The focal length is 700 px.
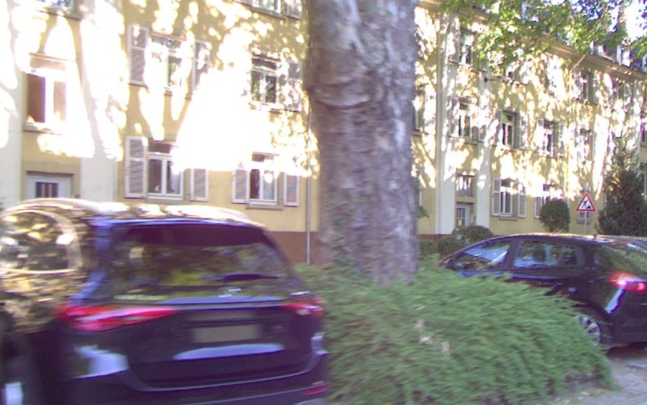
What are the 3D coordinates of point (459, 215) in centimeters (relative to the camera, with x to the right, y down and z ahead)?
(551, 53, 2852)

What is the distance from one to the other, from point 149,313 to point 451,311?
3.29m

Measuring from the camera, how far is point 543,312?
6.94 m

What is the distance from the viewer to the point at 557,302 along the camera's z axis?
737 centimetres

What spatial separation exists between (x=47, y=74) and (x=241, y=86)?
5.84 meters

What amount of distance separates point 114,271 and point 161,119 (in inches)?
634

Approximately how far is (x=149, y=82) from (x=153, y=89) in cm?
22

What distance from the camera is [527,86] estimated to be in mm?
31932

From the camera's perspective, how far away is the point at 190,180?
1975 centimetres

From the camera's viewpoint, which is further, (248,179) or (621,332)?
(248,179)

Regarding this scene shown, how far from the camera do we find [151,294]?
12.2 ft

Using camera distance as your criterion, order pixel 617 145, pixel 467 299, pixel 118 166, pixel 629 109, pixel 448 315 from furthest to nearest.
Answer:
pixel 629 109
pixel 617 145
pixel 118 166
pixel 467 299
pixel 448 315

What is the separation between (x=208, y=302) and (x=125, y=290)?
0.44 metres

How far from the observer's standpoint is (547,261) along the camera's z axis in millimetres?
9445

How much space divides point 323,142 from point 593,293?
3.85 metres

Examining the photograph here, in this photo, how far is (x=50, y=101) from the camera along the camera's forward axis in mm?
19913

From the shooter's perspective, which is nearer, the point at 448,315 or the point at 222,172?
the point at 448,315

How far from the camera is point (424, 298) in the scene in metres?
6.47

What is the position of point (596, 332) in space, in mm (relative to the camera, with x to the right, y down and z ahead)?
(2829, 1305, 7312)

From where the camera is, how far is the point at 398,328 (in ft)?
19.2

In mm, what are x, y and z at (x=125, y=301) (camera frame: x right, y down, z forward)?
(-1031, 496, 3555)

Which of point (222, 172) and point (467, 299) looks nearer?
point (467, 299)

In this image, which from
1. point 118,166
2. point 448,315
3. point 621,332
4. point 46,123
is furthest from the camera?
point 118,166
